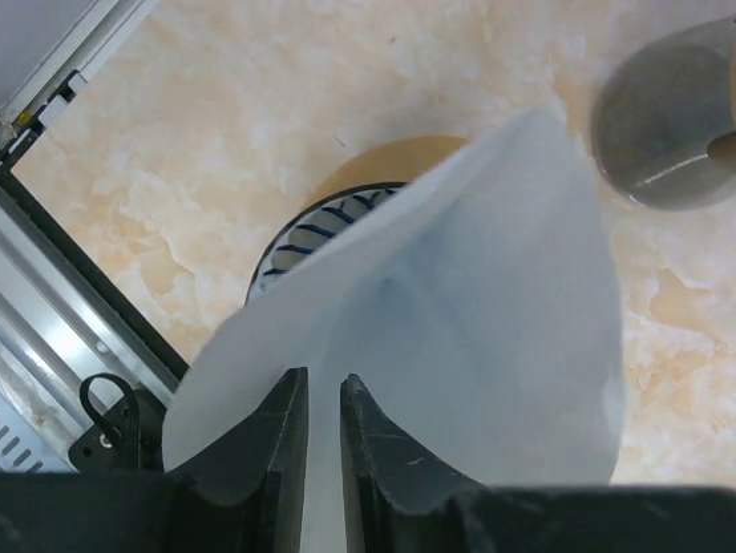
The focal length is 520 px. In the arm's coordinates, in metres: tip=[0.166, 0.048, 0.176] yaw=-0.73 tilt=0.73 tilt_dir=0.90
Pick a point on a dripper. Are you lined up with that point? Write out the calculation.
Dripper: pixel (663, 126)
Going straight down, the gripper lands at: (339, 313)
Offset right in the image ~ 0.176 m
Offset up in the image ~ 0.104 m
Image right, in the arm's axes = (cos(yaw), sin(yaw)) = (cos(-0.73), sin(-0.73)) = (0.745, -0.667)
Image up, in the arm's axes = (-sin(yaw), cos(yaw)) = (0.667, 0.745)
Move = offset right * image right + offset up * image up = 0.176 * (0.745, -0.667) + 0.104 * (0.667, 0.745) = (0.200, -0.040) m
Target = tip + move = (0.166, 0.048) + (0.200, -0.040) = (0.366, 0.008) m
Distance to move = sqrt(0.200**2 + (-0.040)**2) = 0.204 m
Lined up (within 0.02 m)? 0.204 >= 0.02, so no
